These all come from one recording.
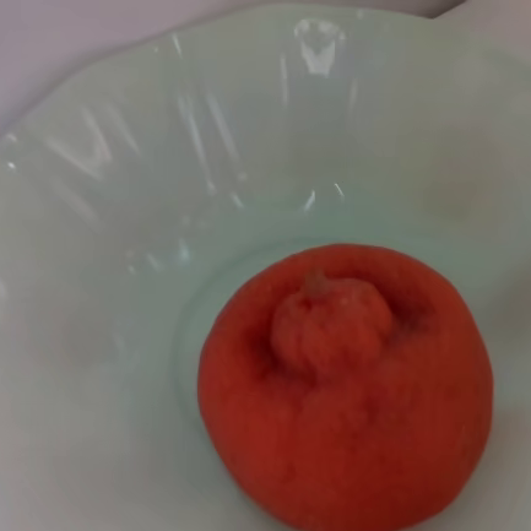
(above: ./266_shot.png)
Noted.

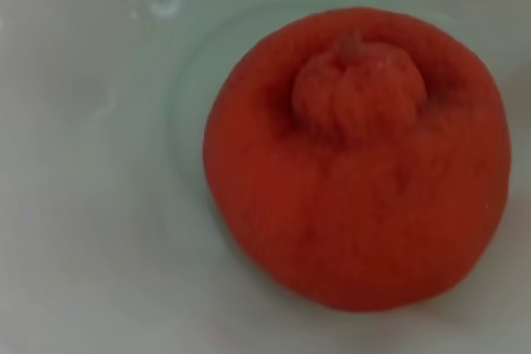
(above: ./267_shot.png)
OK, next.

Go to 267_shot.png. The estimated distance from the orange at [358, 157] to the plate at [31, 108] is four inches.
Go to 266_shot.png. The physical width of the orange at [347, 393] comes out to three inches.
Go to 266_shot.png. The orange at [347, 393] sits seven inches from the camera.
